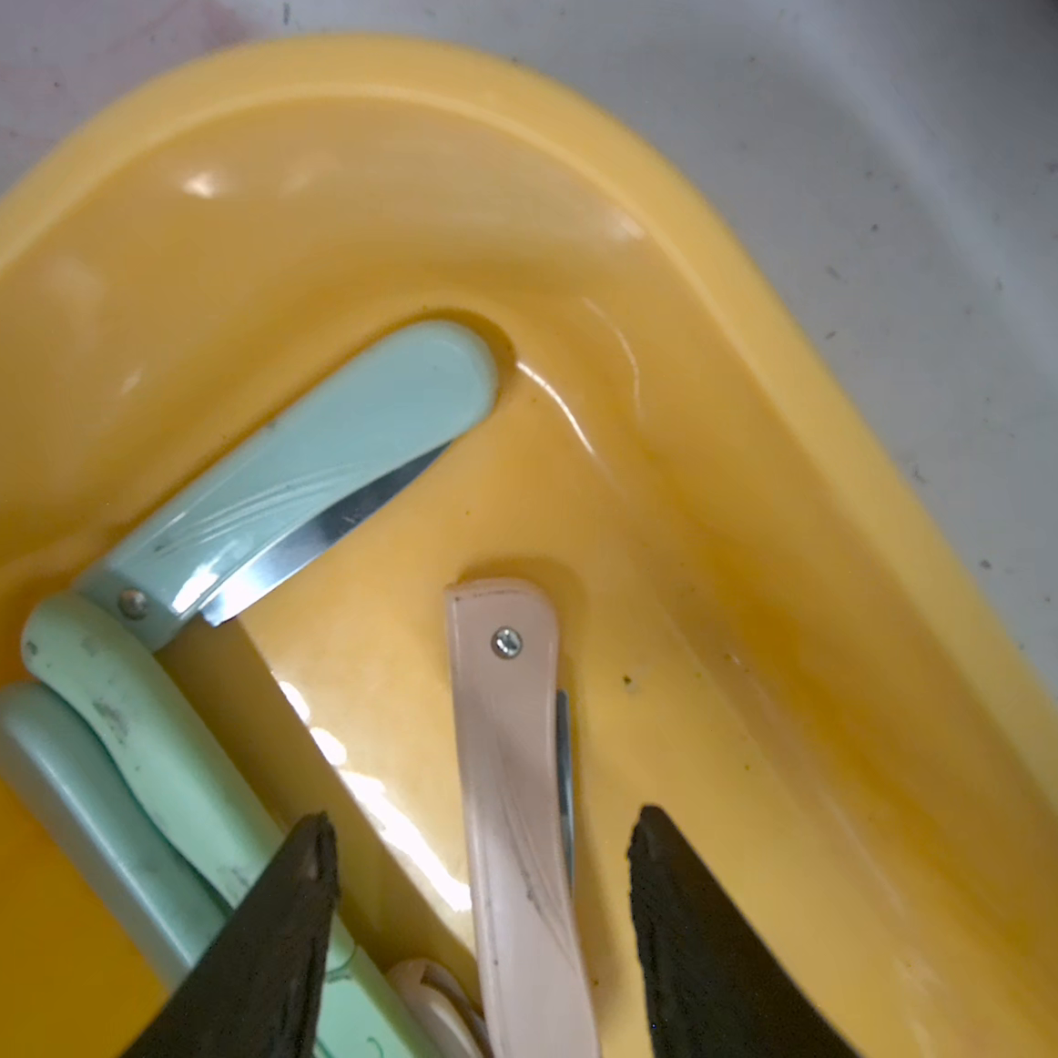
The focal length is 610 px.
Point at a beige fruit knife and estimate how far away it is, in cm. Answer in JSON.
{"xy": [503, 631], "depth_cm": 11.7}
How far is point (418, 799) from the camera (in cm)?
13.0
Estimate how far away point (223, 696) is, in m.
0.132
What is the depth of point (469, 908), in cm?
13.2
